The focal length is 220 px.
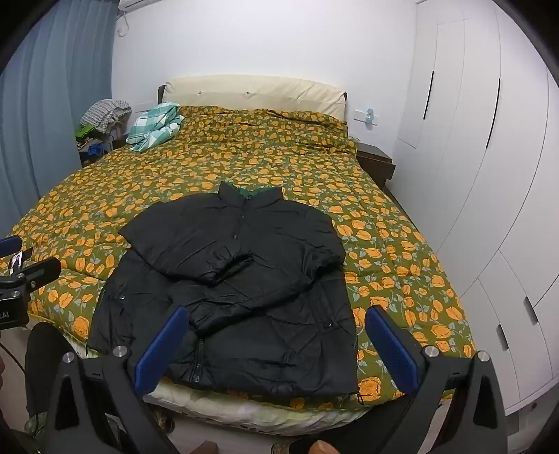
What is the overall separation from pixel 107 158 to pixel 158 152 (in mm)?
381

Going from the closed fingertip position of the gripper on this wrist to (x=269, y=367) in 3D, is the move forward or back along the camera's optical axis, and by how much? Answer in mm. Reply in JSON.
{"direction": "forward", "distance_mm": 126}

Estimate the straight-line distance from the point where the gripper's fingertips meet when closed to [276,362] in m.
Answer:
0.19

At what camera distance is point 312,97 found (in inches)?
55.89

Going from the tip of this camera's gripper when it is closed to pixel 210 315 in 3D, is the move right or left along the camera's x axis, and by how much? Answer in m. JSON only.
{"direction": "left", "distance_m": 0.096}

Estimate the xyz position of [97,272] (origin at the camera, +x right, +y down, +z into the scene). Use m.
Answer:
(-0.442, 0.080, 0.393)

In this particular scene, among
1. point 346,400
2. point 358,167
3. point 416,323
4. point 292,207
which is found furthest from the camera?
point 358,167

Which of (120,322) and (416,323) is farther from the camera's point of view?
(416,323)

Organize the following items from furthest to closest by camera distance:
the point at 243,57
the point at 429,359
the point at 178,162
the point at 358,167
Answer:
the point at 243,57 > the point at 358,167 > the point at 178,162 > the point at 429,359

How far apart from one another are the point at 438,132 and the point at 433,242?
2.720 ft

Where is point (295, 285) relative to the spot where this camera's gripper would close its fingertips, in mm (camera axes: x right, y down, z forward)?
(33, 42, 243)

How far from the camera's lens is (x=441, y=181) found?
3.707 ft

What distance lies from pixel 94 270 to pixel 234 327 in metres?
0.41

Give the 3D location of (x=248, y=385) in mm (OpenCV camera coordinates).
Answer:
(-36, 192, 237)

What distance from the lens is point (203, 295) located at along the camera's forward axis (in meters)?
0.32

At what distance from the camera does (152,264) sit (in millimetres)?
407

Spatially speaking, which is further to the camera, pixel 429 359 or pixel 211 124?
pixel 211 124

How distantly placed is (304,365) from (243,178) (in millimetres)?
768

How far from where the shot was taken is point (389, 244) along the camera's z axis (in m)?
0.58

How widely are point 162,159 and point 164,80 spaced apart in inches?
48.20

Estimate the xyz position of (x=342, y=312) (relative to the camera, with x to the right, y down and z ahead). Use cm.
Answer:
(11.2, 12.0, 33.3)

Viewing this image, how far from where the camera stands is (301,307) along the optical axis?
35.9cm

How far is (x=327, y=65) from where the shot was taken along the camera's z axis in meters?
1.33

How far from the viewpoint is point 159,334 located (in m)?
0.08

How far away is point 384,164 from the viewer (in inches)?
57.22

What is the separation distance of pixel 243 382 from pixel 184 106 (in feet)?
6.31
